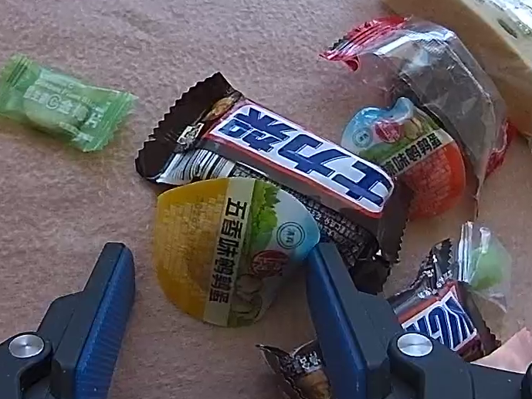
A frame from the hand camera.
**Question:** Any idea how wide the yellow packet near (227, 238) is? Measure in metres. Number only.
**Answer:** 0.040

